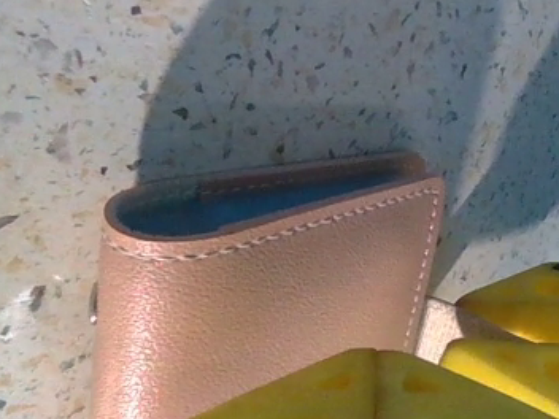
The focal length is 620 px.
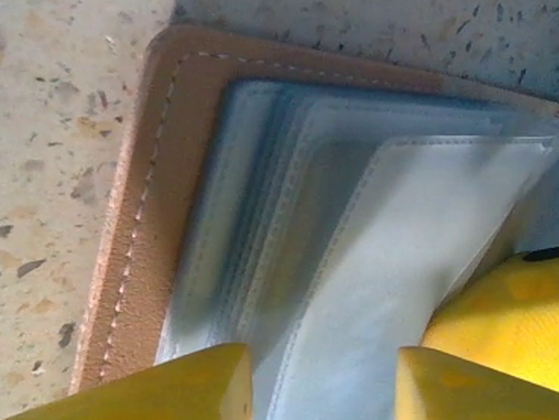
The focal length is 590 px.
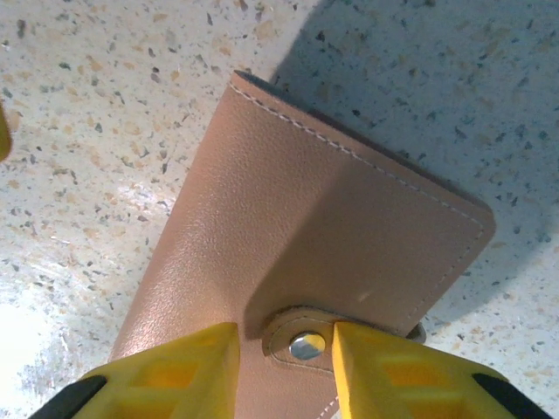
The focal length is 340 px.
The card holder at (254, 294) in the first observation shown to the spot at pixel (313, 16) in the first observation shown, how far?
0.051 metres
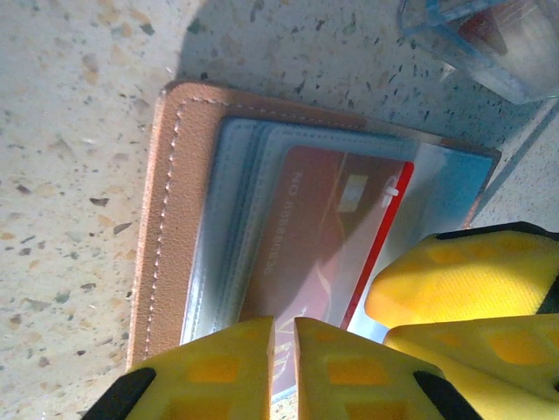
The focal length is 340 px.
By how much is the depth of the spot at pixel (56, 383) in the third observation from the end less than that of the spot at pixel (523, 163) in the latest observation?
0.107 metres
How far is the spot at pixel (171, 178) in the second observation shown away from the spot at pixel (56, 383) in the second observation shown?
0.038 metres
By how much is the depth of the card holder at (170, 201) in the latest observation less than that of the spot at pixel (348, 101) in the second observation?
0.023 metres
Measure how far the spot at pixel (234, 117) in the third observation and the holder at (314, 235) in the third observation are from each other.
0.033 metres
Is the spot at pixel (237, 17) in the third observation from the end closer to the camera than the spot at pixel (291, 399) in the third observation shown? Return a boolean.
true
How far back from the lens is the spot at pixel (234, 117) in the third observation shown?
0.072 metres
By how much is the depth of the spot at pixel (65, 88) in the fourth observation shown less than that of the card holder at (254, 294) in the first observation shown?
0.047 metres
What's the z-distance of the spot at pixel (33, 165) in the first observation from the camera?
0.092 metres
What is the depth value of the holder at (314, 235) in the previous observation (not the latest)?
0.081 metres
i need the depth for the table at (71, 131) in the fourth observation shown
0.058 metres
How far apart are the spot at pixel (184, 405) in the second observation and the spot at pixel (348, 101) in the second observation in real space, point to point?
0.050 metres
